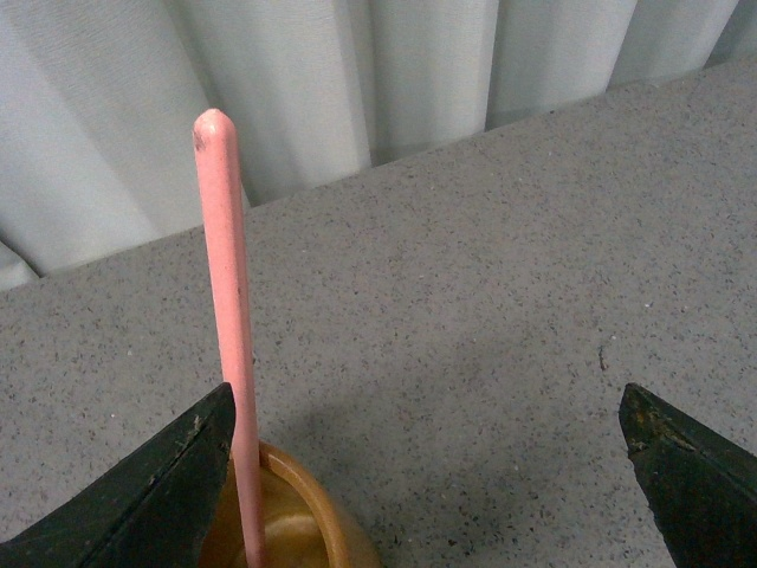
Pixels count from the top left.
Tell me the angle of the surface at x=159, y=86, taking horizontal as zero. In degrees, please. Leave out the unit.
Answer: 90
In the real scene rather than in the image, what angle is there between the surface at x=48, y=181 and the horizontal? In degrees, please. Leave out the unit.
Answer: 89
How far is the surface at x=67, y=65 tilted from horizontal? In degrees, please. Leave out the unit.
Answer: 88
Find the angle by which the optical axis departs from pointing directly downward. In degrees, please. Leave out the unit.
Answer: 35
